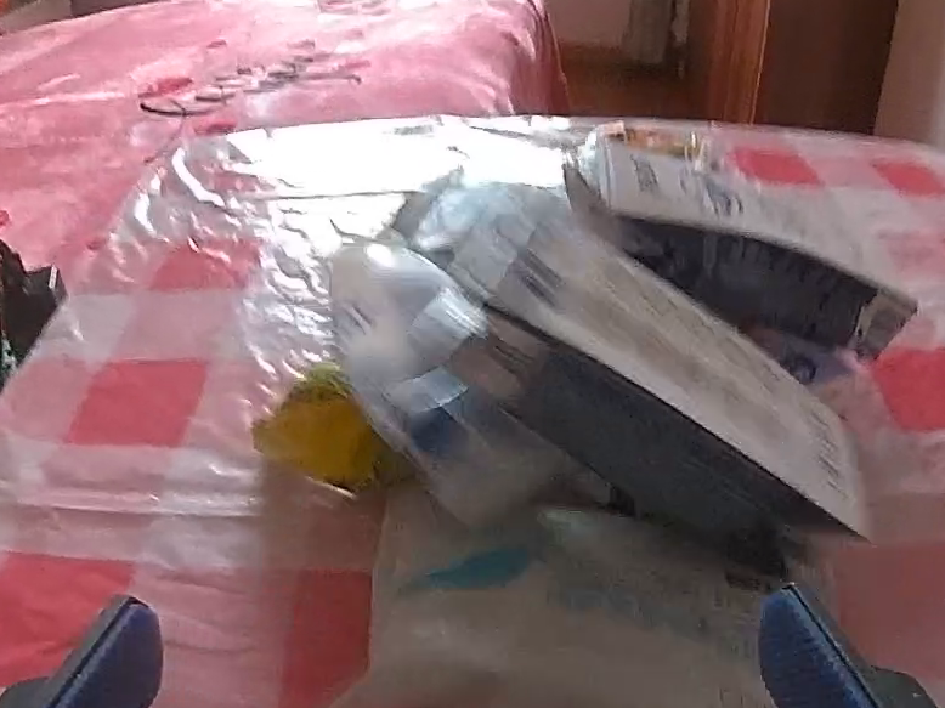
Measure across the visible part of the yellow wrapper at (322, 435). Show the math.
True size ≈ 4.1 cm
Endpoints: (284, 396), (373, 486)
Size in pixels = √((373 - 284)² + (486 - 396)²) = 127 px
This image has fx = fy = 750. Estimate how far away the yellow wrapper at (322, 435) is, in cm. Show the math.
Distance from the camera = focal length × true size / size in pixels = 750 × 4.1 / 127 = 24.2 cm
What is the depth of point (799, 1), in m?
1.327
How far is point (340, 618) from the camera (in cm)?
21.7
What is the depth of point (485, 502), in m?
0.200
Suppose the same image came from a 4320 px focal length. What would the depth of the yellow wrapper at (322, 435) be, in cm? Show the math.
Distance from the camera = focal length × true size / size in pixels = 4320 × 4.1 / 127 = 139.5 cm
